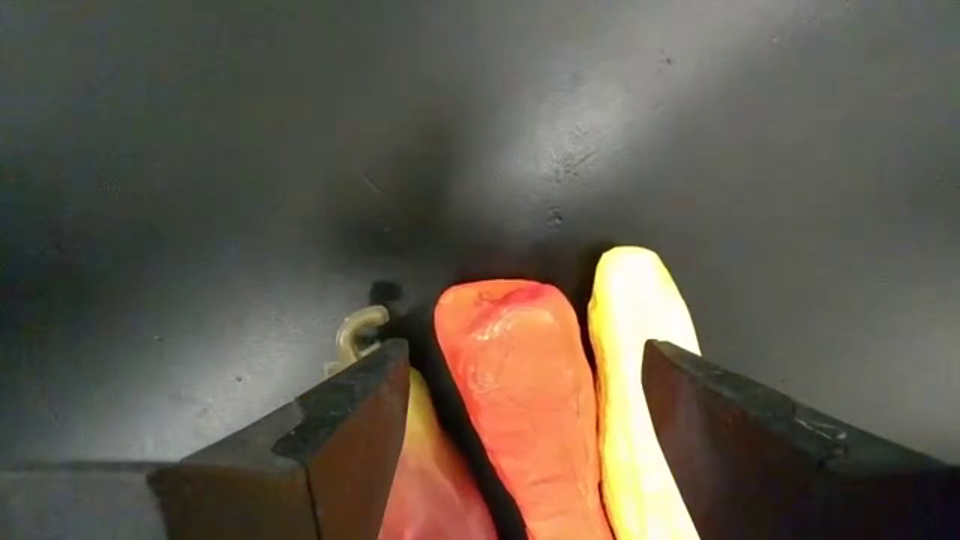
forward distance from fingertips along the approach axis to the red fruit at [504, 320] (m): 0.006
